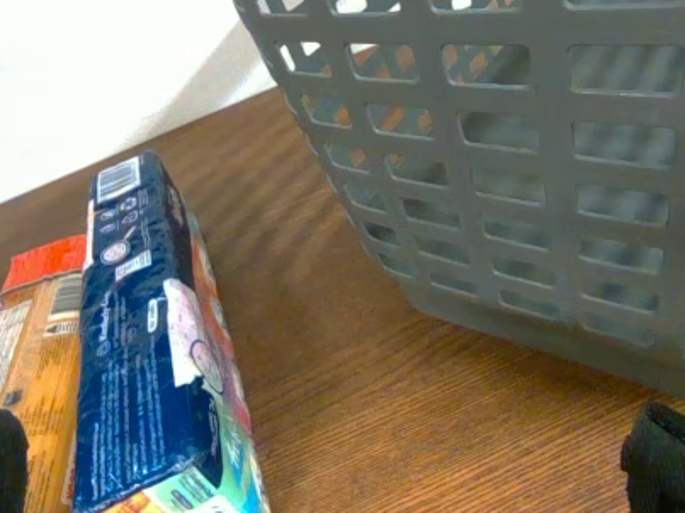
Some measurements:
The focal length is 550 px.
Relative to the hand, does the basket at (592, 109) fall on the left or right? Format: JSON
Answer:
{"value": "right"}
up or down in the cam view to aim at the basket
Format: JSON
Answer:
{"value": "up"}
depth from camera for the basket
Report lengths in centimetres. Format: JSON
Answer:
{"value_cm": 14.2}
